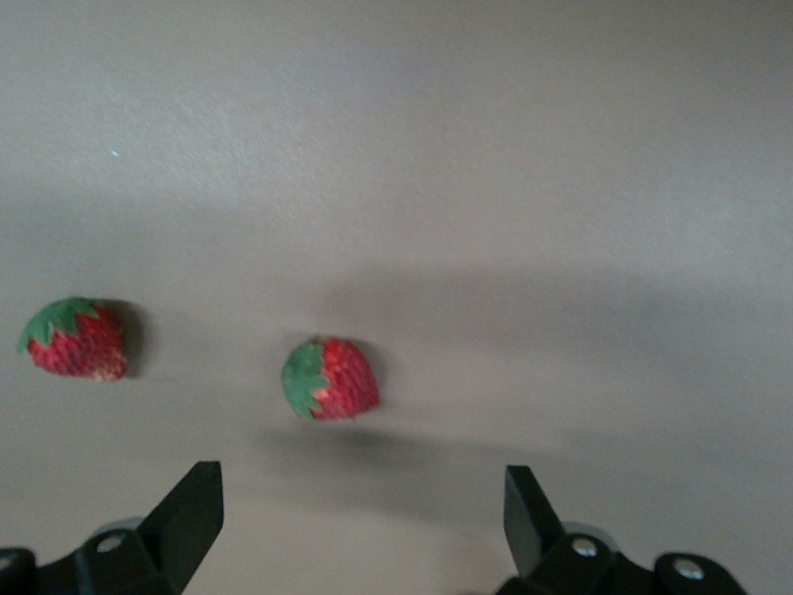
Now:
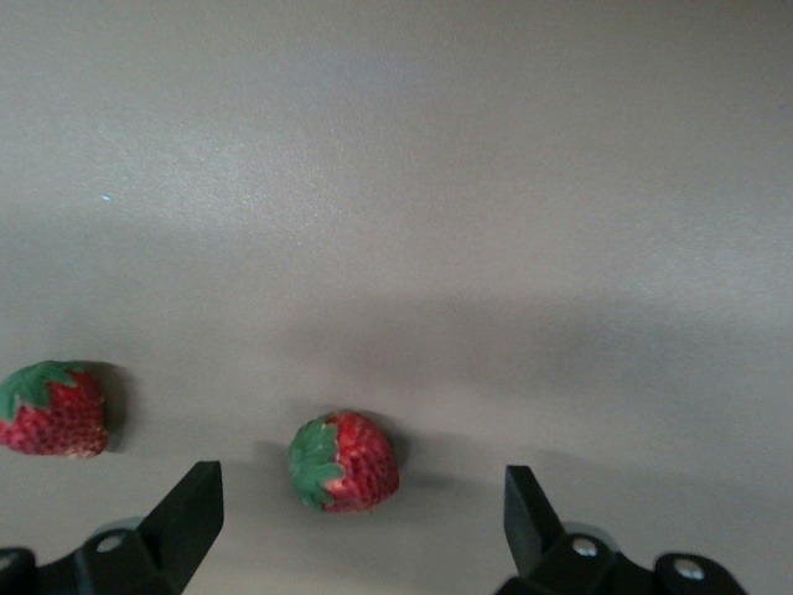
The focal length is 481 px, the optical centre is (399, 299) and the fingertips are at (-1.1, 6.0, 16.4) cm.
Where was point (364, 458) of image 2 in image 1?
[346, 372]
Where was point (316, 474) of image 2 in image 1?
[305, 384]
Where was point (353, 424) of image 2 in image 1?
[337, 345]
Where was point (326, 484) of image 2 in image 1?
[314, 393]
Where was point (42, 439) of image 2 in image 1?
[73, 361]
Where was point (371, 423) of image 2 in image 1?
[353, 347]
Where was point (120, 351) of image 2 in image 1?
[134, 290]
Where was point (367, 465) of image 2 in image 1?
[349, 378]
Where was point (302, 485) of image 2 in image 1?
[294, 394]
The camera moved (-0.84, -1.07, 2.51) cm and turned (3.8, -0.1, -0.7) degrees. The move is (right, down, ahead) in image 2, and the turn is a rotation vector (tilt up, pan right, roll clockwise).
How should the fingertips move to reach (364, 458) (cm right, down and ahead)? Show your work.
Match in image 1: (346, 372)
Lens distortion: small
With the camera's turn undone = (346, 372) rotated by (-3.8, 0.1, 0.7) degrees = (345, 404)
Parallax in y = 404 - 458 = -54 px
Pixels from centre = 404 - 299 = 105 px
Depth = (focal length × move down - pixels from centre × move ahead) / parallax = (481 × (-1.07) - 105 × 2.51) / (-54) = (-514.67 - 263.55) / (-54) = -778.22 / (-54) = 14.4 cm
Right of the camera = (x - centre x) × depth / focal length = (364 - 399) × 14.4 / 481 = -1.0 cm
Down from the camera = (y - centre y) × depth / focal length = (458 - 299) × 14.4 / 481 = 4.8 cm
From the fingertips = (right, down, depth) - fingertips = (-1.0, 4.8, 14.4) - (-1.1, 6.0, 16.4) = (0.1, -1.2, -2.0) cm
Between the fingers? maybe
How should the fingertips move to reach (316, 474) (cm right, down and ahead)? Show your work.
Match in image 1: (305, 384)
Lens distortion: small
With the camera's turn undone = (305, 384) rotated by (-3.8, 0.1, 0.7) degrees = (303, 416)
Parallax in y = 416 - 474 = -58 px
Pixels from centre = 416 - 299 = 117 px
Depth = (focal length × move down - pixels from centre × move ahead) / parallax = (481 × (-1.07) - 117 × 2.51) / (-58) = (-514.67 - 293.67) / (-58) = -808.34 / (-58) = 13.9 cm
Right of the camera = (x - centre x) × depth / focal length = (316 - 399) × 13.9 / 481 = -2.4 cm
Down from the camera = (y - centre y) × depth / focal length = (474 - 299) × 13.9 / 481 = 5.1 cm
From the fingertips = (right, down, depth) - fingertips = (-2.4, 5.1, 13.9) - (-1.1, 6.0, 16.4) = (-1.3, -0.9, -2.5) cm
Between the fingers? maybe
